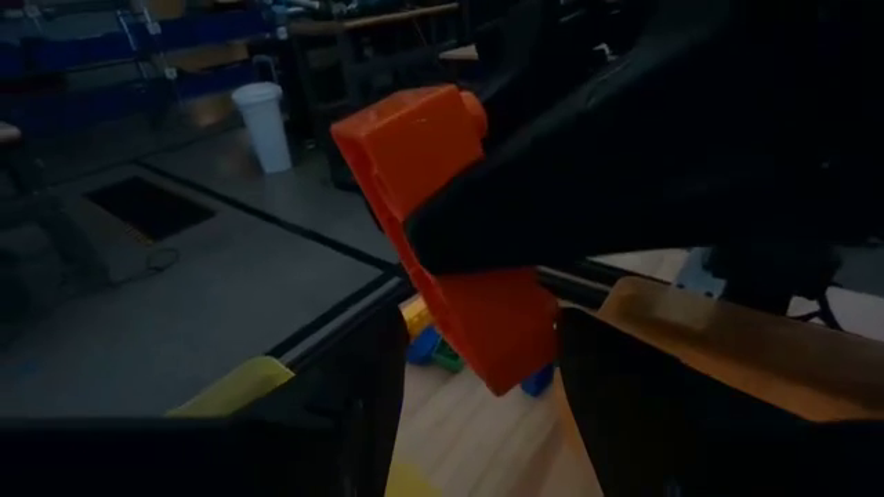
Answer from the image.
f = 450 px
[request] Which way to the brick at x=413, y=152 from the tool tip, left or right?
[reply] Left
